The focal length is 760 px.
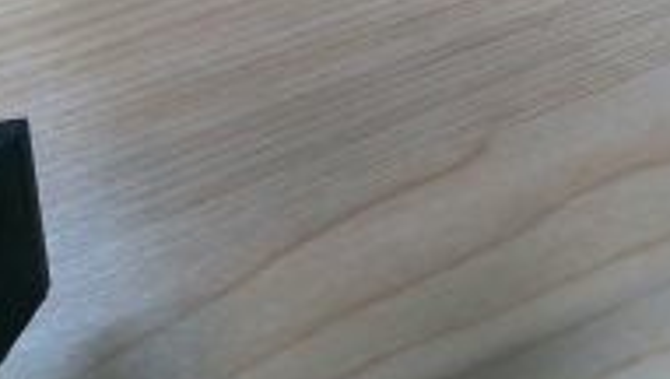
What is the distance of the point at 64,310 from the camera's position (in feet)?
0.442

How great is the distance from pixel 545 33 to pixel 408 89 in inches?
1.47

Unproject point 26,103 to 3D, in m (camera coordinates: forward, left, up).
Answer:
(0.147, 0.060, 0.017)

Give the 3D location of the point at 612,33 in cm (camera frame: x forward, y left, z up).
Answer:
(17.6, -6.5, 3.7)

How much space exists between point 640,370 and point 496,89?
62mm

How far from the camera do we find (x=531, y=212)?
156mm

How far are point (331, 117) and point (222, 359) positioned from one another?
5.2cm

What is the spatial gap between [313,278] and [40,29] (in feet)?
0.248

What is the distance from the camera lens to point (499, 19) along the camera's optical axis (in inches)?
6.78

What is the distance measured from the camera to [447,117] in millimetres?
161

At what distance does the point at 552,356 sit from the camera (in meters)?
0.146

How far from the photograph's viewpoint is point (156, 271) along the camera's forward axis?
140mm

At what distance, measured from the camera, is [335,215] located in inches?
5.86

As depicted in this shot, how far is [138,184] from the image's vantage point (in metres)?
0.145

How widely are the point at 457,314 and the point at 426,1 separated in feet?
0.231

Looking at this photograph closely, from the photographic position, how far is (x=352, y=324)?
14.2 cm

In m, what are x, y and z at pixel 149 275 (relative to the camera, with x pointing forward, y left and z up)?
(0.139, 0.033, -0.015)

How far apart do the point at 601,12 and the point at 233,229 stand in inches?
4.00
